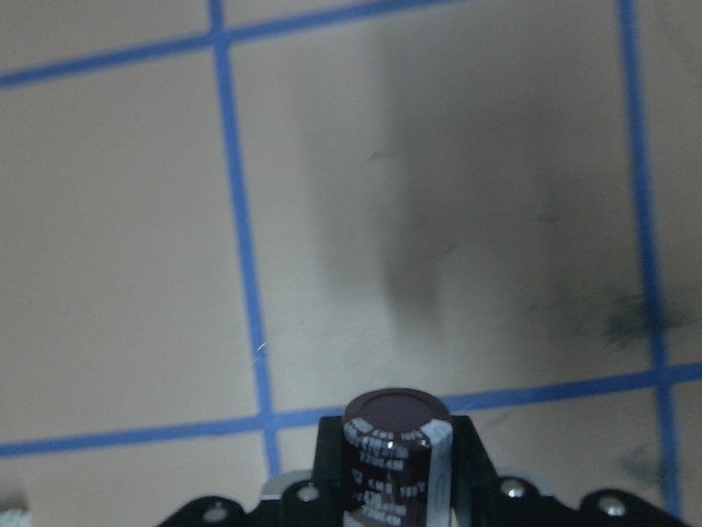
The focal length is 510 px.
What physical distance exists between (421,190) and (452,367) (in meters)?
0.112

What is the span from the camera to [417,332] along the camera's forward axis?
1.044ft

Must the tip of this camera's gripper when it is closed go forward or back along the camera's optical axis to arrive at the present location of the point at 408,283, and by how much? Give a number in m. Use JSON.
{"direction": "forward", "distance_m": 0.157}

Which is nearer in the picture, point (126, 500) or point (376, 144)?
point (376, 144)

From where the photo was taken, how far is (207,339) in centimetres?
33.1

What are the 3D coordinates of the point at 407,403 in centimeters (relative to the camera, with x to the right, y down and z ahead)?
(1.5, 4.1, 14.7)

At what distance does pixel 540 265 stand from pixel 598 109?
0.099m

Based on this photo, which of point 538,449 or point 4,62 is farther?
point 4,62

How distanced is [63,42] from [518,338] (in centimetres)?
34.9

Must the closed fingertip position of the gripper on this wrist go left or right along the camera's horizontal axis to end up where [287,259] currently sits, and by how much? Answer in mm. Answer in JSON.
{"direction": "left", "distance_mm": 55}

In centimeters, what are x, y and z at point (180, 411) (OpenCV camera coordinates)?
(-11.6, 9.8, 33.4)

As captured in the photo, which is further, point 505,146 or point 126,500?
point 126,500

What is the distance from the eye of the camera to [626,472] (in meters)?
0.307

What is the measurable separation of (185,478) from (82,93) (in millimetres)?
262

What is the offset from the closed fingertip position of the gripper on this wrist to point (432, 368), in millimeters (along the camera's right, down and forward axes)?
(36, 8, 157)

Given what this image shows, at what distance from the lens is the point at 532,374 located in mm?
312

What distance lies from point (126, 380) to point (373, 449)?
0.260m

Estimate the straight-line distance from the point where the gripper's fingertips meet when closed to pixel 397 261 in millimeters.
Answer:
169

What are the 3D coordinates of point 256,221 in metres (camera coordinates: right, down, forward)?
(-0.064, -0.027, 0.325)

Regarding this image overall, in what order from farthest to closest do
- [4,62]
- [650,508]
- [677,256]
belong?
[4,62]
[677,256]
[650,508]

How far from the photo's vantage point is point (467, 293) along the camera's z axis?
314 mm

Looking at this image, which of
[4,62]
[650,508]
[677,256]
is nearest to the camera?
[650,508]

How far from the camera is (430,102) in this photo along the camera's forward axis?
0.313 meters

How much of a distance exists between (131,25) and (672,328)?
15.16 inches

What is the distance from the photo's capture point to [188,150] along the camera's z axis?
327 millimetres

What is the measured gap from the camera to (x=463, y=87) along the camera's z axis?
0.311 metres

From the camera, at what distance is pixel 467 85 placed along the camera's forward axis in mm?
311
